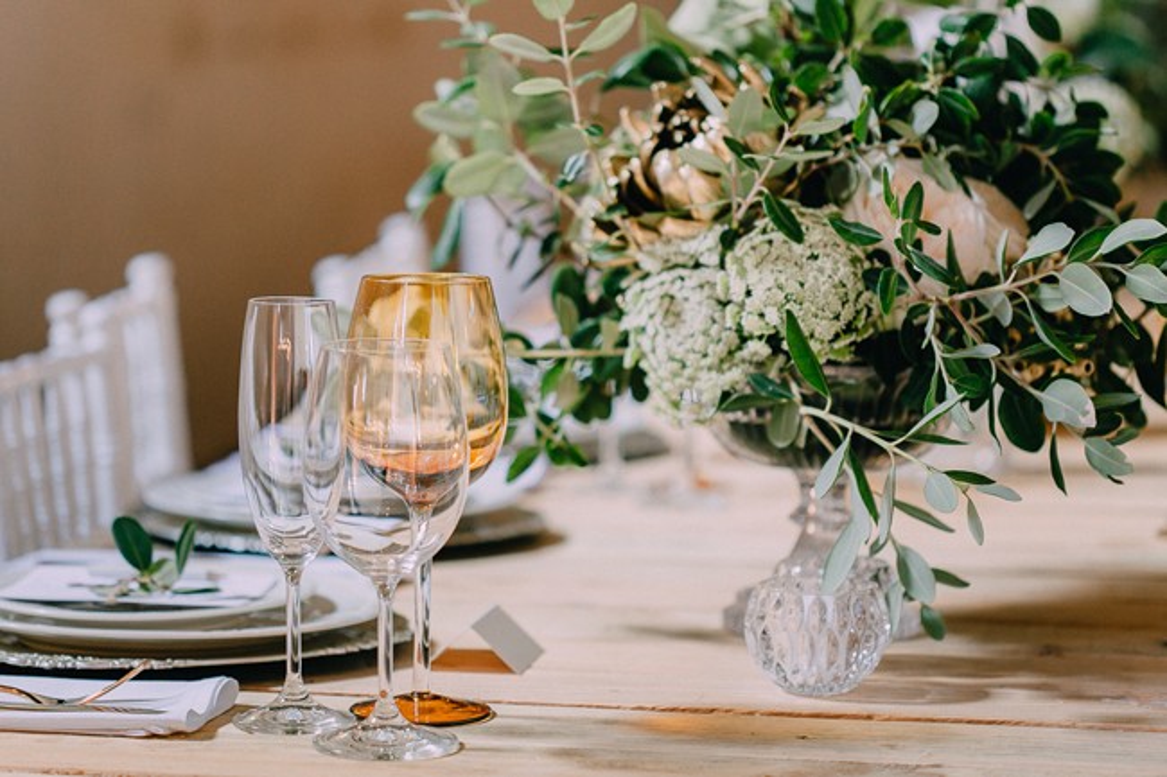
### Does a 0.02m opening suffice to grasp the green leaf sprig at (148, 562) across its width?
No

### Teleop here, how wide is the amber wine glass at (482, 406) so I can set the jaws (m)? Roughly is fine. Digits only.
0.1

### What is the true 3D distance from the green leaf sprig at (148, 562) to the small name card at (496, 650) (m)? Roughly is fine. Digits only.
0.2

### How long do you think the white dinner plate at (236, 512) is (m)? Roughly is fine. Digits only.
0.3

